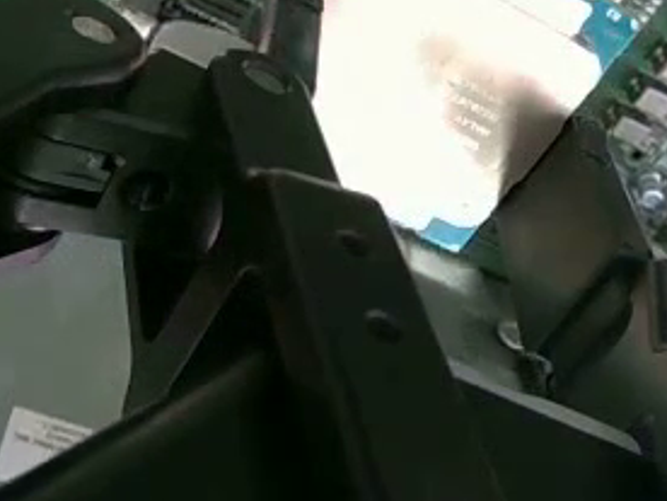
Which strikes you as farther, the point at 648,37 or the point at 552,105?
the point at 648,37

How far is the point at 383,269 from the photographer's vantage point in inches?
3.50

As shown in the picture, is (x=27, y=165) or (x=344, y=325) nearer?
(x=344, y=325)

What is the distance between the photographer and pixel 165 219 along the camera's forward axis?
113 mm

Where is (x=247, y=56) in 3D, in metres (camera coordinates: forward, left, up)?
(0.119, 0.011, 0.024)

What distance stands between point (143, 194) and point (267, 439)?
43mm

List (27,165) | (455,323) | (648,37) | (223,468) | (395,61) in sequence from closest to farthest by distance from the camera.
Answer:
(223,468) < (27,165) < (395,61) < (648,37) < (455,323)

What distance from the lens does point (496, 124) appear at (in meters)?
0.153

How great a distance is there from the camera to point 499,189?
0.162 meters

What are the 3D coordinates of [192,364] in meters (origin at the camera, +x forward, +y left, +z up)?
(0.099, 0.014, -0.011)

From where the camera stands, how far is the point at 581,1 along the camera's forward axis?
146 millimetres

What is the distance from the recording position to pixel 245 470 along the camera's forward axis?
0.074 meters

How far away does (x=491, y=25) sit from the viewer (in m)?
0.141

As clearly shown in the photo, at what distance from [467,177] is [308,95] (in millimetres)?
51

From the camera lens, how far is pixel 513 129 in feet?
0.504

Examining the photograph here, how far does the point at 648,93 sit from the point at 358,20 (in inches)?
5.04

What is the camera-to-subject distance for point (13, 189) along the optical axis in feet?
0.341

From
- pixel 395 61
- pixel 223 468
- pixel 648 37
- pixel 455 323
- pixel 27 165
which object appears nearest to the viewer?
pixel 223 468

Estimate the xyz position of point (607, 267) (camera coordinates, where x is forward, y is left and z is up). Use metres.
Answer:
(0.130, -0.037, -0.002)

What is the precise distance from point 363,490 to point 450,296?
22.5 cm
